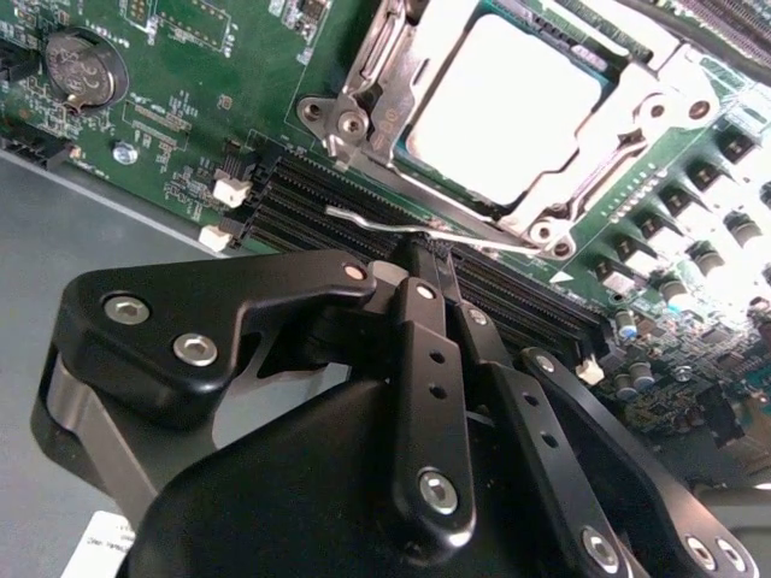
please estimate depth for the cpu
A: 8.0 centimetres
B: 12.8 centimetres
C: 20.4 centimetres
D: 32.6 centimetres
B: 12.8 centimetres
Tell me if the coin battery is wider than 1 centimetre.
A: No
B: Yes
B: Yes
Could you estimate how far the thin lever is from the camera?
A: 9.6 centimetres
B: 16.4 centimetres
B: 16.4 centimetres
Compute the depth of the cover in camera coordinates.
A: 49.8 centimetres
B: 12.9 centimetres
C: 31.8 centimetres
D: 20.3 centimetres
B: 12.9 centimetres
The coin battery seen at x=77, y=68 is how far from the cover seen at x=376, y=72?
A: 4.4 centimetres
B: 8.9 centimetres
B: 8.9 centimetres
